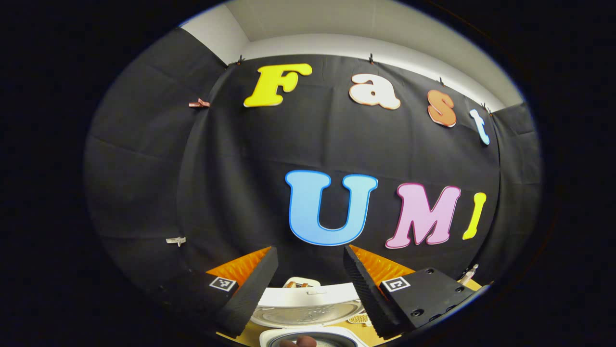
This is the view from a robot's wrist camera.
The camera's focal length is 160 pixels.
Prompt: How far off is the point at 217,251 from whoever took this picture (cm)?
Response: Approx. 53.2 cm.

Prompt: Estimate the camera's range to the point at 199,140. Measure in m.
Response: Approx. 0.571 m.

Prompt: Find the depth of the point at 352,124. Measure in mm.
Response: Approx. 547 mm.

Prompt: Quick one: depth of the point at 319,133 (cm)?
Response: Approx. 55.4 cm.

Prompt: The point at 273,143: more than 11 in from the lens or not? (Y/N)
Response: Y.

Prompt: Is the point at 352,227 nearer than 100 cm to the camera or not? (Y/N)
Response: Y.

